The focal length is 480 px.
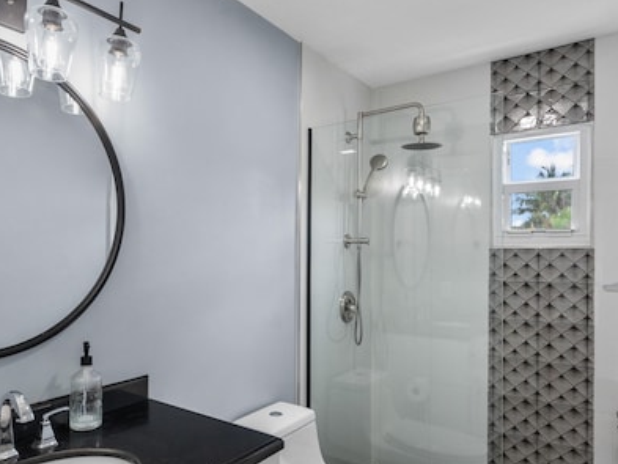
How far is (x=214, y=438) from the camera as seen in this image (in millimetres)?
1231

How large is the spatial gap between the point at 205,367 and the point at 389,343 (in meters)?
1.10

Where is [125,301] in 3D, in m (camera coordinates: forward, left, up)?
(1.48, 0.60, -0.23)

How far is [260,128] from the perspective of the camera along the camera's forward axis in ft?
7.07

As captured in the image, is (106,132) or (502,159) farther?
(502,159)

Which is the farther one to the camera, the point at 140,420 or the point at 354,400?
the point at 354,400

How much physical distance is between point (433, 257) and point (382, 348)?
0.55 metres

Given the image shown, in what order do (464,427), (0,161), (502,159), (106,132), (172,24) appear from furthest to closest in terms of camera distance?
(502,159) > (464,427) > (172,24) > (106,132) > (0,161)

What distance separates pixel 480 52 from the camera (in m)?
2.75

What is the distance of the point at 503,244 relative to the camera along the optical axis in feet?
9.12

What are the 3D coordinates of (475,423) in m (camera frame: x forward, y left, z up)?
(2.34, -0.77, -0.91)

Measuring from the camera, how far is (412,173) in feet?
7.95

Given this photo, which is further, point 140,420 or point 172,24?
point 172,24

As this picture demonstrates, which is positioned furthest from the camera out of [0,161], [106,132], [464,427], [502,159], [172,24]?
[502,159]

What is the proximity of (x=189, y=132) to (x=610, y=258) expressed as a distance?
6.96 feet

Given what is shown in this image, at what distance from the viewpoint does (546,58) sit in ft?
9.01

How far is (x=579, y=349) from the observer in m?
2.59

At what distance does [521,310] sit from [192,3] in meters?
2.23

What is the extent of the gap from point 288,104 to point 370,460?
193 centimetres

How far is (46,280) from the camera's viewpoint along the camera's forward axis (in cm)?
125

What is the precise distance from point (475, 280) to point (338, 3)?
1.39 metres

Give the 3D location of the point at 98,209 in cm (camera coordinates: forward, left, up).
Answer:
(140, 65, 7)

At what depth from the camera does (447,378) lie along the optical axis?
2.39 metres
